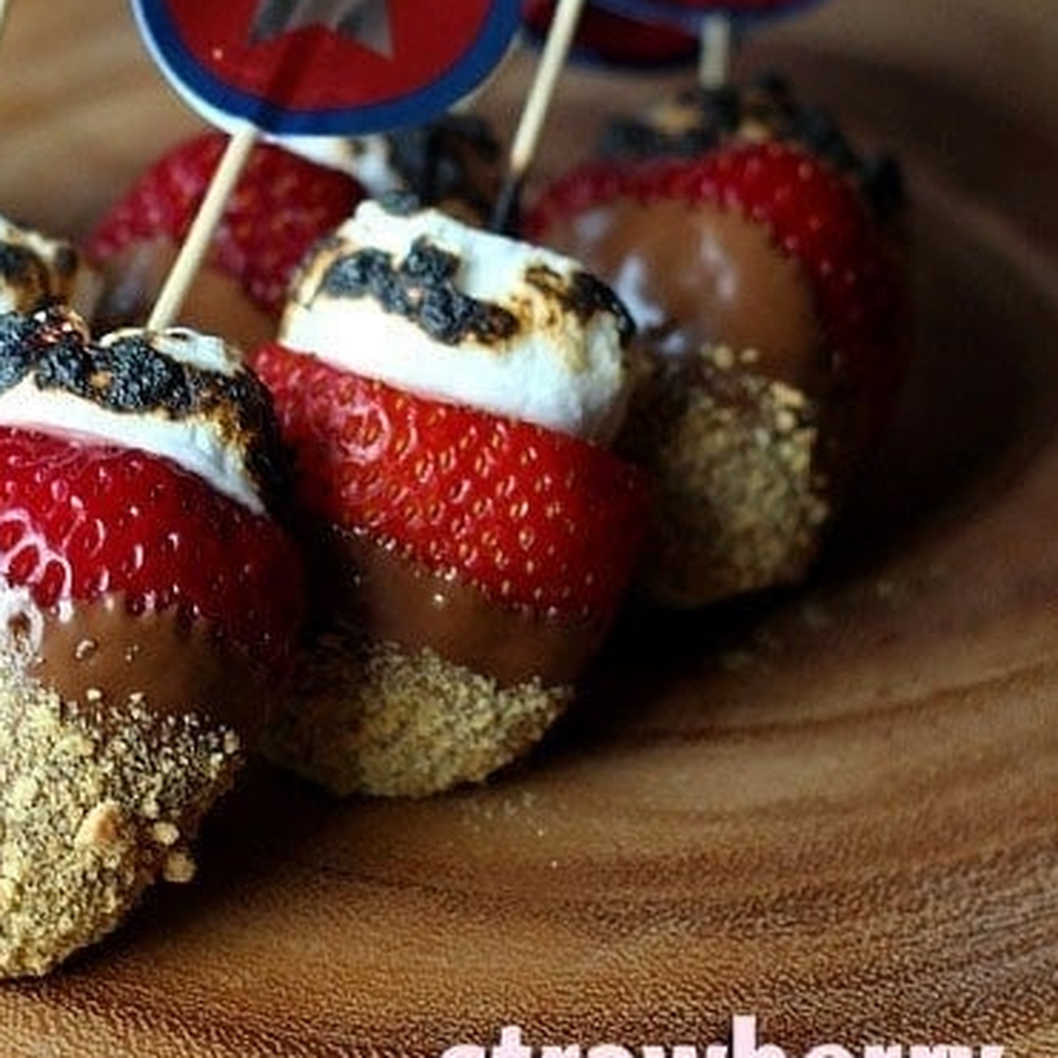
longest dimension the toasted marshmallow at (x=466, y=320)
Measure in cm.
3.1 centimetres.
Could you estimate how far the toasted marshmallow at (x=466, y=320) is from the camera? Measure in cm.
40.9 centimetres.
